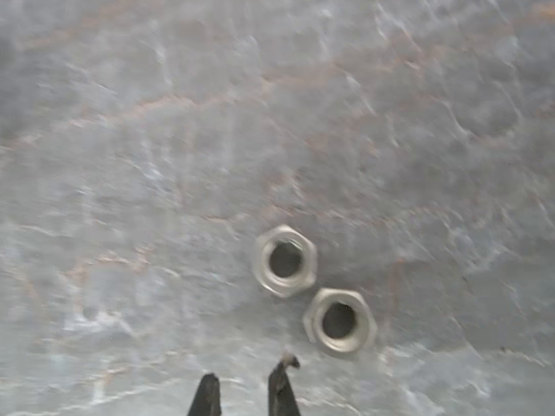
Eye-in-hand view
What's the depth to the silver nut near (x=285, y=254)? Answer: I'd say 14.9 centimeters.
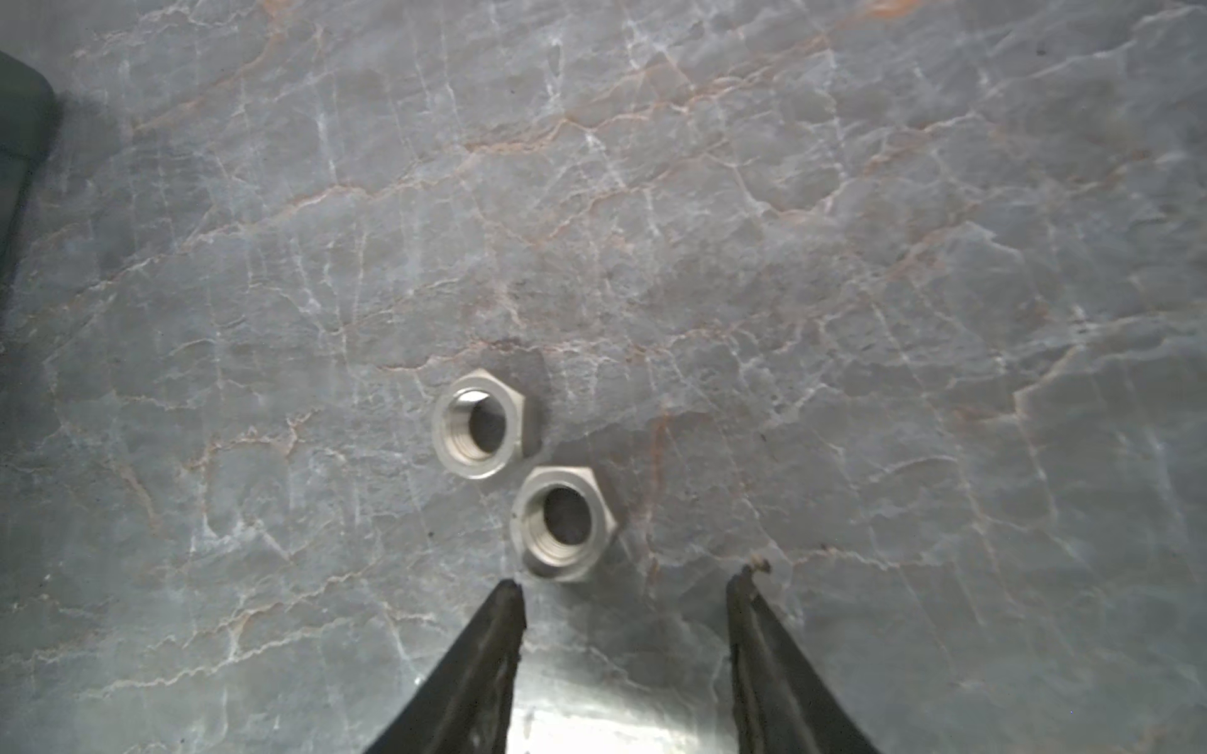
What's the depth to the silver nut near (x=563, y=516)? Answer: I'd say 11.0 centimeters.
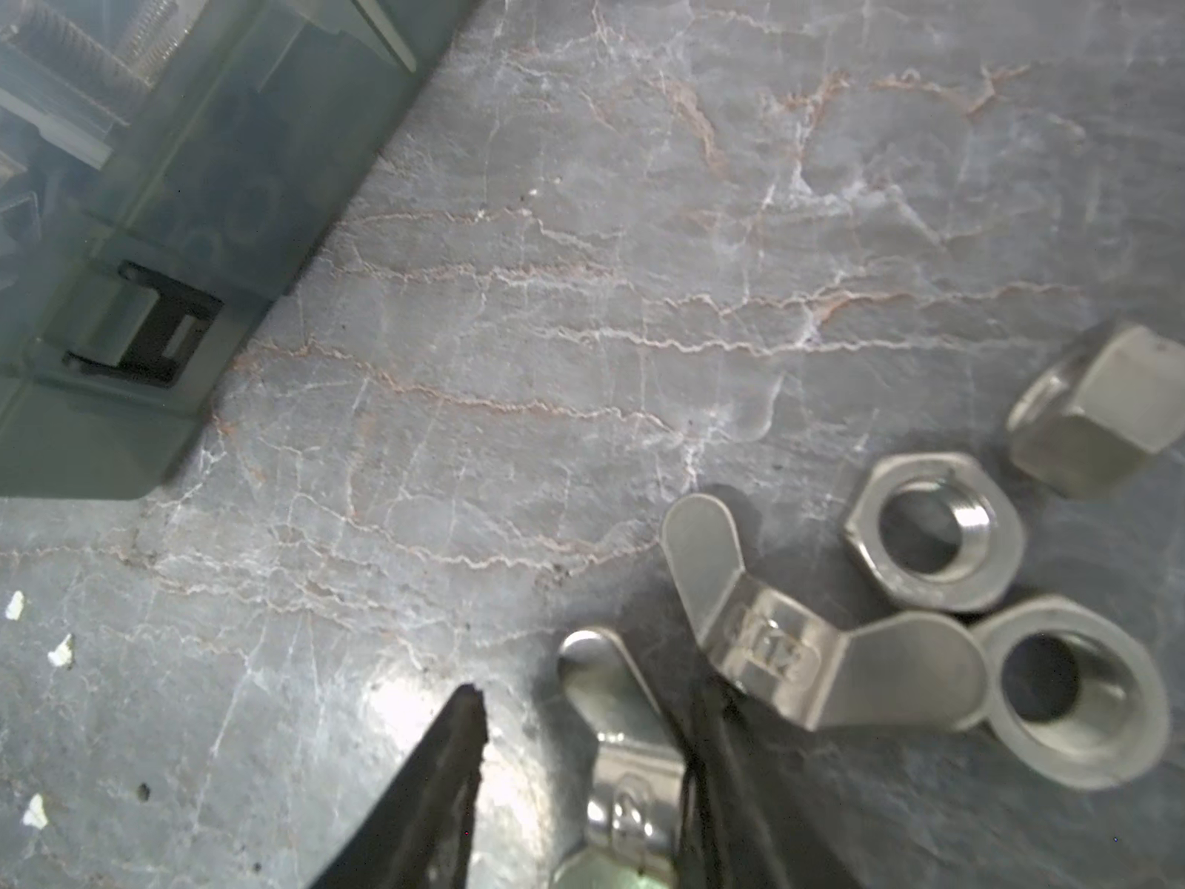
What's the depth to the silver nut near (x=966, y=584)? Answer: I'd say 8.3 centimeters.
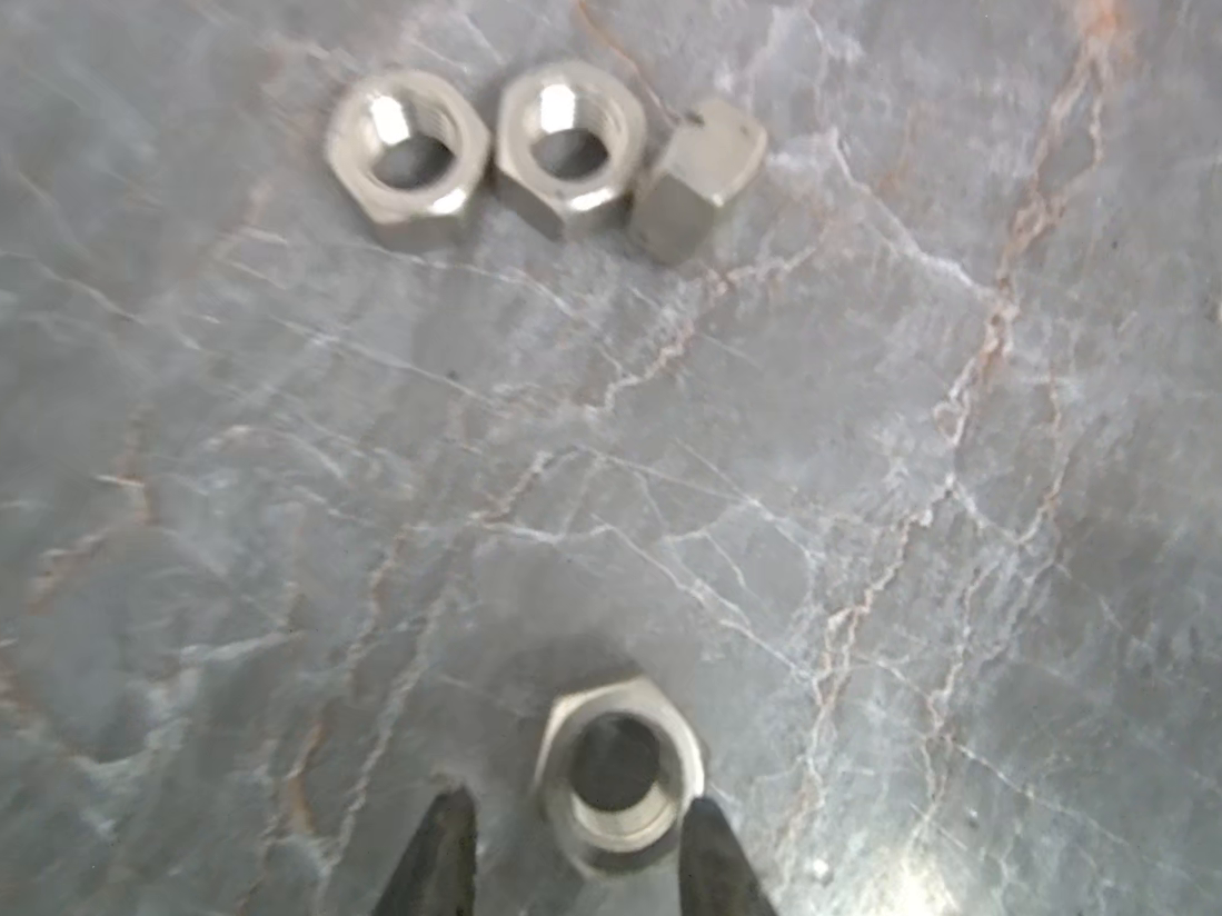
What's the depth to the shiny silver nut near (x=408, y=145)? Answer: I'd say 12.5 centimeters.
